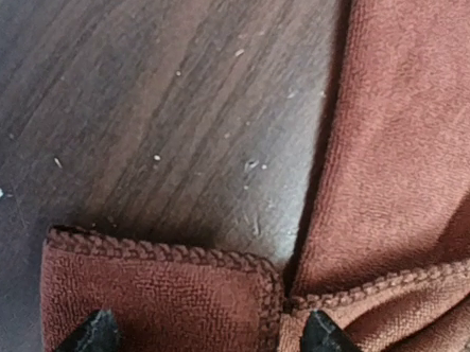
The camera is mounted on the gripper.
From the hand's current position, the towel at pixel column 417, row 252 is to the right.
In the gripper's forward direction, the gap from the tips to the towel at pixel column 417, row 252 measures 1 inch.
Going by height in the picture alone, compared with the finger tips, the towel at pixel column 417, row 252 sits higher.
